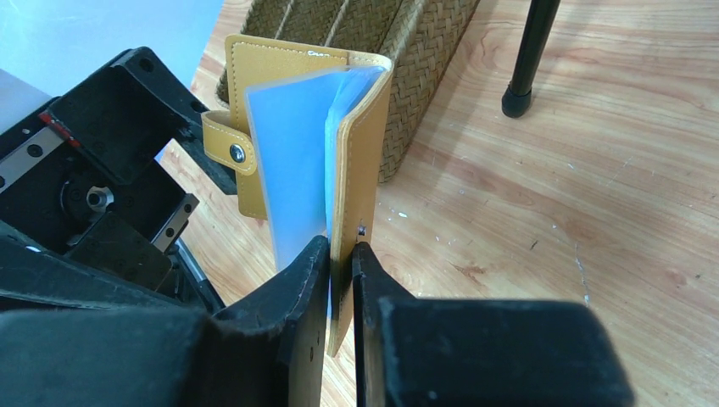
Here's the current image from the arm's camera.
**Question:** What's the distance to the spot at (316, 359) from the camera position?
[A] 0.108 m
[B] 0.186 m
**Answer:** A

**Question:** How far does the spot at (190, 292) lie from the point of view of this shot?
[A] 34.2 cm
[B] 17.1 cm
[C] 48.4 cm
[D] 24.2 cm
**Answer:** C

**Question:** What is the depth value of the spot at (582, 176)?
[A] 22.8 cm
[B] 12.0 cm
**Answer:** A

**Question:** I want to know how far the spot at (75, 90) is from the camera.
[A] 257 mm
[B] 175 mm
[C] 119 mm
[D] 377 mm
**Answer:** B

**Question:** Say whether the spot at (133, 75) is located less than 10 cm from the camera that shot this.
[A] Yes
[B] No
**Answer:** B

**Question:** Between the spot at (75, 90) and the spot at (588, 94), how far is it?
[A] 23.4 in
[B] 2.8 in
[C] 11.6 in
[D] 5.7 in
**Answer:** C

